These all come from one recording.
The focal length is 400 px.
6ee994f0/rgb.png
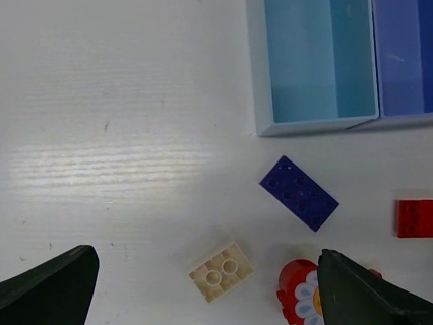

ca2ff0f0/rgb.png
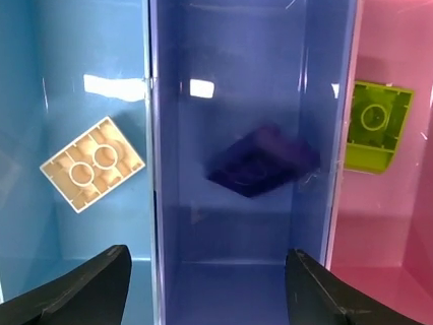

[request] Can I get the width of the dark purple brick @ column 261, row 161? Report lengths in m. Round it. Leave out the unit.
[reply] 0.05
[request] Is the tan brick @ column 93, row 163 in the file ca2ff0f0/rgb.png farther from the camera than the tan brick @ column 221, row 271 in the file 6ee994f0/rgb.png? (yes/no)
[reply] no
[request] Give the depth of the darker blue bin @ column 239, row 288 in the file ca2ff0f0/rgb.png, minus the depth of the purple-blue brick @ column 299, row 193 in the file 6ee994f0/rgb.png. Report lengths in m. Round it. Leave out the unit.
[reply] -0.11
